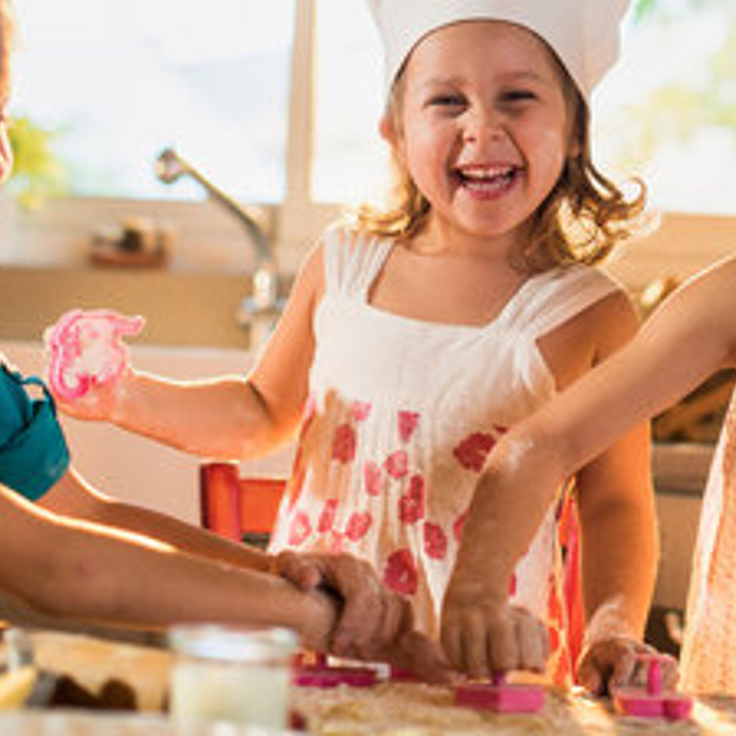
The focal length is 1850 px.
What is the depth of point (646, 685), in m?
0.972
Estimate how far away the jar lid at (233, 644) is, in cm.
71.3
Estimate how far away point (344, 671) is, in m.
0.988
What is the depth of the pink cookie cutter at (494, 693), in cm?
95.8
